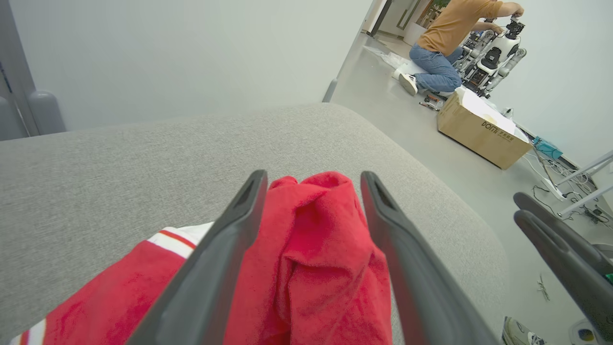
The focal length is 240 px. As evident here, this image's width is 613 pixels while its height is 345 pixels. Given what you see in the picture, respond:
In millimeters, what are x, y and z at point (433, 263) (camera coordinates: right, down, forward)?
(35, 27, 62)

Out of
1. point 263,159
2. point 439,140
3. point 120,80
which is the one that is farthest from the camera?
point 439,140

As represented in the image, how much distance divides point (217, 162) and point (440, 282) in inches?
10.84

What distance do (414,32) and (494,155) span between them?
3075 mm

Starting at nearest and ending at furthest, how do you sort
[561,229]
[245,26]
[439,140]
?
1. [561,229]
2. [245,26]
3. [439,140]

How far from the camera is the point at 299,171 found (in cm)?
33.4

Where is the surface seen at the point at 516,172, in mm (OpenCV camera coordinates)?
(1948, 78, 2102)

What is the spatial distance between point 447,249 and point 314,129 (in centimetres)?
29.8

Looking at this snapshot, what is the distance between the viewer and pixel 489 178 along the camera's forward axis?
1.775 m

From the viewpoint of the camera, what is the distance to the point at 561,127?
103.38 inches

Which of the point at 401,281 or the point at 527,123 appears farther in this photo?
the point at 527,123

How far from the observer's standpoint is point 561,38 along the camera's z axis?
2.360m

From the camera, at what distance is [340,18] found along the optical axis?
0.830 m

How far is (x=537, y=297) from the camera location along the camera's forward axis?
1026mm

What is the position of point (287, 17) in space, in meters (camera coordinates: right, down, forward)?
(-0.054, -0.432, 0.683)

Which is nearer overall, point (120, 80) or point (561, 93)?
point (120, 80)

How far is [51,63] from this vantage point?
1.327ft

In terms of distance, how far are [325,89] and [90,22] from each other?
0.831 m

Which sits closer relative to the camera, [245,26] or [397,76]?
[245,26]

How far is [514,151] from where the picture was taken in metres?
1.804

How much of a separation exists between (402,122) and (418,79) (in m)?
0.741

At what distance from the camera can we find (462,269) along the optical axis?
331 mm

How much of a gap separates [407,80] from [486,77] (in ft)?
2.465
